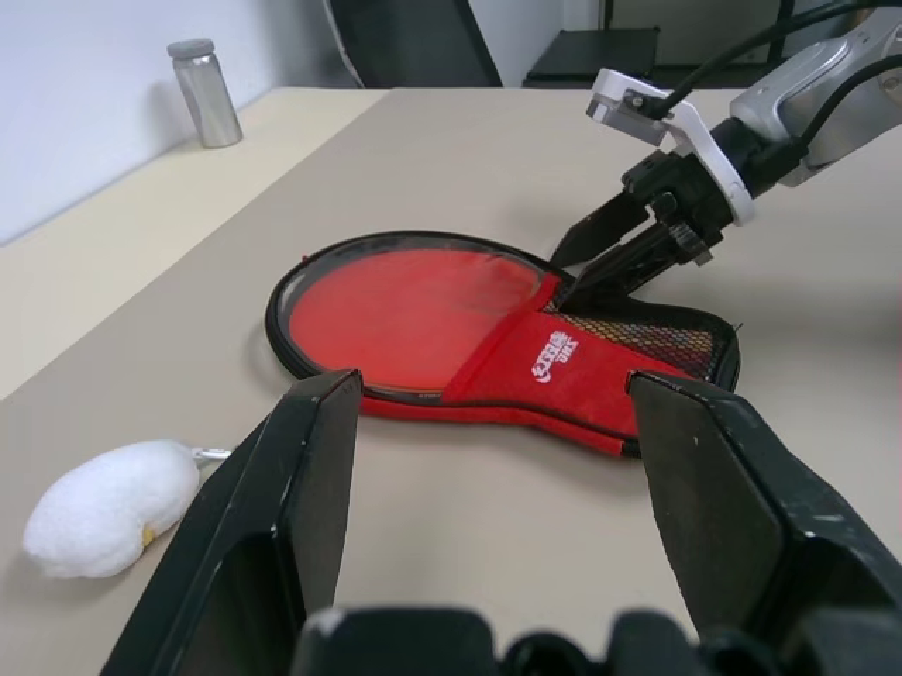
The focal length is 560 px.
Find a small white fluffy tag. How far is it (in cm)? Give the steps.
Pixel: (95, 520)
Edges: (76, 467), (148, 543)
Apparent span = sqrt((148 - 76)^2 + (543 - 467)^2) = 105 px
Actual span: about 4.4 cm
Distance = focal length * actual span / apparent span = 560 * 4.4 / 105 = 23.5 cm
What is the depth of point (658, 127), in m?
0.284
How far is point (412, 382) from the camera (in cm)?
29.9
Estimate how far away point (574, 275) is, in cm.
35.8
